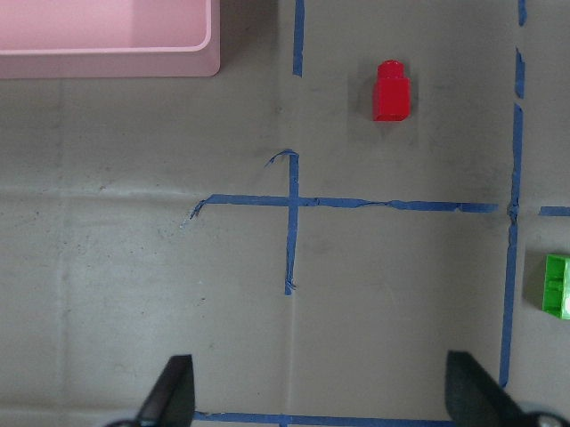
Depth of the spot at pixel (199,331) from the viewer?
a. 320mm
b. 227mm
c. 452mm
c
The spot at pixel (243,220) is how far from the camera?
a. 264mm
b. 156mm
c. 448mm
c
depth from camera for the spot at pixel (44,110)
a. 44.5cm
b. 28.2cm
a
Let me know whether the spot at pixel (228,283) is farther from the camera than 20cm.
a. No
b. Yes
b
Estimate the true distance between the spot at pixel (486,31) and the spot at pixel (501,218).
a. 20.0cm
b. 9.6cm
a
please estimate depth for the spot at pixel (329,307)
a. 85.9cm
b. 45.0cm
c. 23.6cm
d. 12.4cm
b
